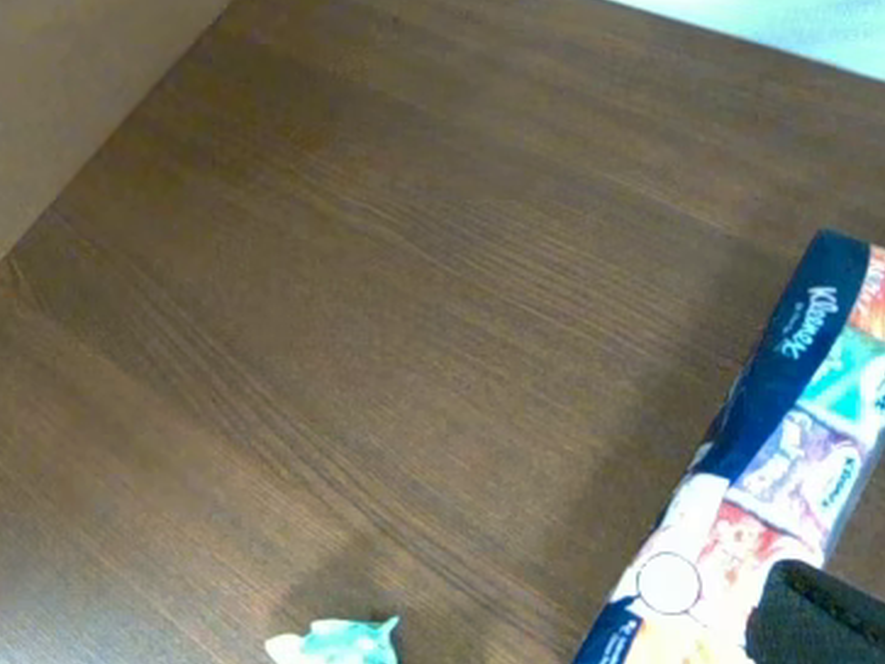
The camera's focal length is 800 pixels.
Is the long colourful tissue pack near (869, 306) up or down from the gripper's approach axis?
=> Down
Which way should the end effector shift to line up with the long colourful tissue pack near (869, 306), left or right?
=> Right
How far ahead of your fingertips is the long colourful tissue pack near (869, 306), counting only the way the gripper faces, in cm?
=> 28.0 centimeters
